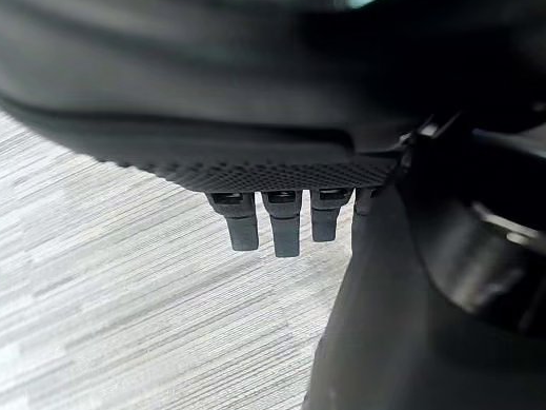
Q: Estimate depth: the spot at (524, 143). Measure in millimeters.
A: Roughly 59 millimetres
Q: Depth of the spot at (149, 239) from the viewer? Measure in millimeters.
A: Roughly 656 millimetres
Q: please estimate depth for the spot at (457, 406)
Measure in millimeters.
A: Roughly 60 millimetres
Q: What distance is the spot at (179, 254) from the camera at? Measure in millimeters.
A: Roughly 636 millimetres
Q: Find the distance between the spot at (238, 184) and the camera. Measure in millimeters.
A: Roughly 92 millimetres
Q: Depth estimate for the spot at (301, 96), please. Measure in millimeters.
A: Roughly 57 millimetres
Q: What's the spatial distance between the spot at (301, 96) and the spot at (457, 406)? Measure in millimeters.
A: Roughly 68 millimetres
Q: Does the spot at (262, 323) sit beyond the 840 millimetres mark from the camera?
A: No
